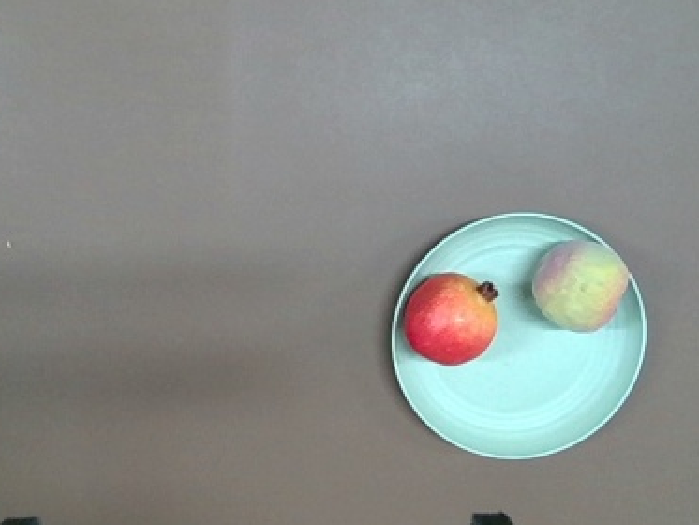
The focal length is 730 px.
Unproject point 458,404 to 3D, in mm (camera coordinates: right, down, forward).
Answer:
(100, 131, 678)

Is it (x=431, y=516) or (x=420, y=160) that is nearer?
(x=420, y=160)

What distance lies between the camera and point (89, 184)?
0.65m

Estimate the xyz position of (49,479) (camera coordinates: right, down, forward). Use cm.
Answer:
(-29.4, 21.2, 69.1)

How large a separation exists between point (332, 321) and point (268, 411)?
10.6 cm

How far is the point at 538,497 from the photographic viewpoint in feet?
2.31

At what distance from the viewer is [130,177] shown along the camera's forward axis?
65.0 centimetres

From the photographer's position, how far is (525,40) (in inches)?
25.17

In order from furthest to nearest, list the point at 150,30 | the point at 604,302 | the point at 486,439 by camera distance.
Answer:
the point at 486,439 > the point at 150,30 > the point at 604,302

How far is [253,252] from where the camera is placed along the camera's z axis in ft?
2.17

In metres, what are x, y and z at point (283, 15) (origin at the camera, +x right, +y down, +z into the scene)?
(-0.058, -0.216, 0.632)

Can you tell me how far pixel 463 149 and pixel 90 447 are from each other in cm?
45.0

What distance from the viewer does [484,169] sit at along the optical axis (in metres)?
0.66

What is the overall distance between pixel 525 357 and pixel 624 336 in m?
0.09

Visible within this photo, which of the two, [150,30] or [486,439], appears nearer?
[150,30]

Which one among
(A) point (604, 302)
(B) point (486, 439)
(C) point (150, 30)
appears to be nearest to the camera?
(A) point (604, 302)

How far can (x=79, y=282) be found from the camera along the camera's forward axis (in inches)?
26.09

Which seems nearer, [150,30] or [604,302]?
[604,302]

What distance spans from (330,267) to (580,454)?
296 millimetres

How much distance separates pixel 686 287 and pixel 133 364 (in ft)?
1.69

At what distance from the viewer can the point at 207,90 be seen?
2.099 ft

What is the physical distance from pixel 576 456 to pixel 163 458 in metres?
0.39

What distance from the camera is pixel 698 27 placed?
64.0 cm
